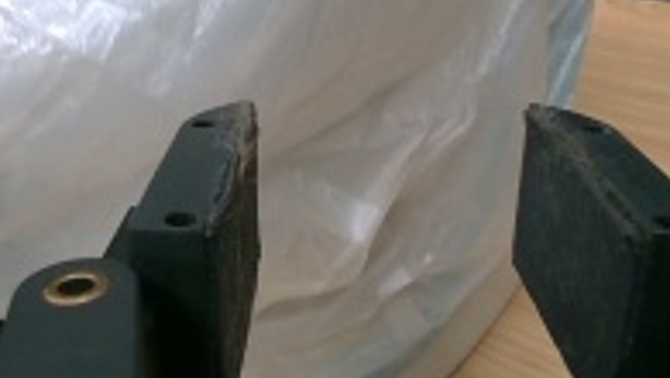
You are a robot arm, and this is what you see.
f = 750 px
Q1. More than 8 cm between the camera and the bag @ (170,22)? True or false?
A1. True.

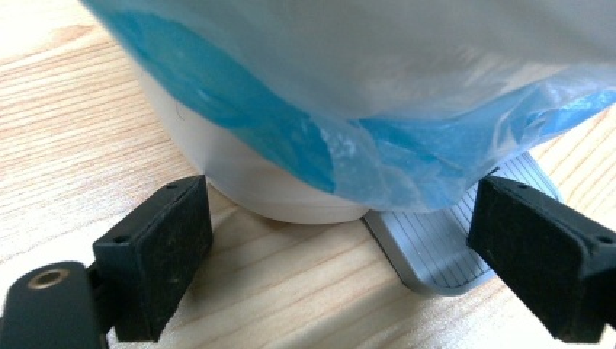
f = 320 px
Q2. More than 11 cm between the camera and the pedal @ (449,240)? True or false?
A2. False.

